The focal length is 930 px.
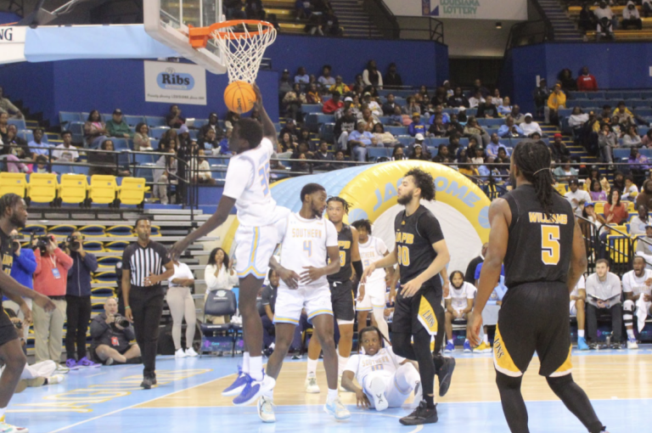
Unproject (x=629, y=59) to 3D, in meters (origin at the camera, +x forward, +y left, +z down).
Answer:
(27.80, -9.16, -4.75)

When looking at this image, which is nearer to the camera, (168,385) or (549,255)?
(549,255)

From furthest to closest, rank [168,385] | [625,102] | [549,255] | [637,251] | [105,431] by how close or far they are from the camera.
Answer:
1. [625,102]
2. [637,251]
3. [168,385]
4. [105,431]
5. [549,255]

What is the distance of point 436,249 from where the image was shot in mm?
7033

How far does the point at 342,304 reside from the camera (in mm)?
8768

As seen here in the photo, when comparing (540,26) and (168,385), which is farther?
(540,26)

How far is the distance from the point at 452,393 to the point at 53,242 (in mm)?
6613

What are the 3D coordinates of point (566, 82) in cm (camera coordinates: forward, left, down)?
(2722, -710, -395)

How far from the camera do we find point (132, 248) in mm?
10624

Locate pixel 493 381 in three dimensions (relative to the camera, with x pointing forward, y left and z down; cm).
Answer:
(1001, -183, 180)

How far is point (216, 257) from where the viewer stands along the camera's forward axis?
49.9 feet

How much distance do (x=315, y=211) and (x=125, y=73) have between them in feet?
51.3

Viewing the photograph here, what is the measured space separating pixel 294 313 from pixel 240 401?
105 centimetres

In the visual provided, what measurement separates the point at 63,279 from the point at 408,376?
6.73 metres

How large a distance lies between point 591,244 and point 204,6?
32.3 ft

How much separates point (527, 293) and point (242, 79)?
5.50 meters

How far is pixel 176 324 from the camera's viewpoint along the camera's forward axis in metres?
14.8

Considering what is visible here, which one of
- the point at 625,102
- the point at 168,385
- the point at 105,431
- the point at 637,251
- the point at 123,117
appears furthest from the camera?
the point at 625,102

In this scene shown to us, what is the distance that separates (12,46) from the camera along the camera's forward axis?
865cm

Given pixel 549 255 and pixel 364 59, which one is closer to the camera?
pixel 549 255

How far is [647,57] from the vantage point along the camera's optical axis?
2781 cm

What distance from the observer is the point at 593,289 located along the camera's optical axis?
14.5 meters

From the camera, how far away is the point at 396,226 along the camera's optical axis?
7.36 metres
